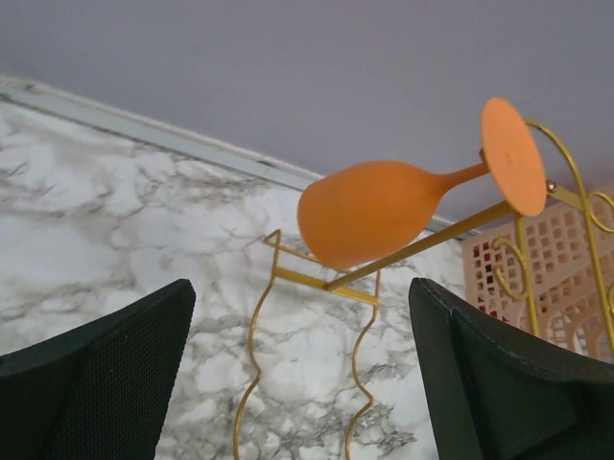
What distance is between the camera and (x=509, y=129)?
253mm

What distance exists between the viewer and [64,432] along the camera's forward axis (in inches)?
2.90

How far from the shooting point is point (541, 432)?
0.06 m

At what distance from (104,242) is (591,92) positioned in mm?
549

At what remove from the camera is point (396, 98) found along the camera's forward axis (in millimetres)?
469

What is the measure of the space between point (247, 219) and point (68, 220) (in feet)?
0.65

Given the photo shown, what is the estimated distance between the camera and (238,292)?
0.49 metres

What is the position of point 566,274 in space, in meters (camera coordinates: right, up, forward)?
(0.372, -0.064, 0.579)

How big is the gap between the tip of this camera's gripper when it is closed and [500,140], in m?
0.17

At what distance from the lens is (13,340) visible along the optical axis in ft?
1.20

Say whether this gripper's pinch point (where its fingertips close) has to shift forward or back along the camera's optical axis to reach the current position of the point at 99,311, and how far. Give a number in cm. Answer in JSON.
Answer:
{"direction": "forward", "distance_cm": 25.8}

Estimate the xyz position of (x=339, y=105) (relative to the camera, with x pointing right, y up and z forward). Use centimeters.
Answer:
(3.8, 14.5, 48.4)

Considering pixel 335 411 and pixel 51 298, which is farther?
pixel 335 411

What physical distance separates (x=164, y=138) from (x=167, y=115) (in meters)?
0.03

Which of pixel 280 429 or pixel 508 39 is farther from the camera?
pixel 280 429

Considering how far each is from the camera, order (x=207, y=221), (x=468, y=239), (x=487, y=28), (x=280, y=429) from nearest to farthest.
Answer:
(x=487, y=28), (x=280, y=429), (x=207, y=221), (x=468, y=239)

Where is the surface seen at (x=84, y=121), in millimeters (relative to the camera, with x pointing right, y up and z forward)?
(-246, 120, 466)

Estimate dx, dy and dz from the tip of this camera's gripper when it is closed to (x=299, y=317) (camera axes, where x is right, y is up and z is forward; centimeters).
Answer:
(-0.6, -9.0, 37.6)

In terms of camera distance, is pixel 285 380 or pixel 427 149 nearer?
pixel 285 380

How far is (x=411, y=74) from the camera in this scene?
434mm

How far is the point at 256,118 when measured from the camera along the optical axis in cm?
51.2

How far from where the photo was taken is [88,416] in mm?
81

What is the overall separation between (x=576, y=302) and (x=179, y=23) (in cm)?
66.9

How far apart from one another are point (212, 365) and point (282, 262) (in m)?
0.15

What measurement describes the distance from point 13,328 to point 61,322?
0.119ft

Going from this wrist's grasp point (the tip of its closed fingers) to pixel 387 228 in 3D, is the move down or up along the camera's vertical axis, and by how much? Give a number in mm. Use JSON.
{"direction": "up", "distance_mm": 22}

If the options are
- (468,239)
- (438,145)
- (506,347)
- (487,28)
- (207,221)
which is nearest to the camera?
(506,347)
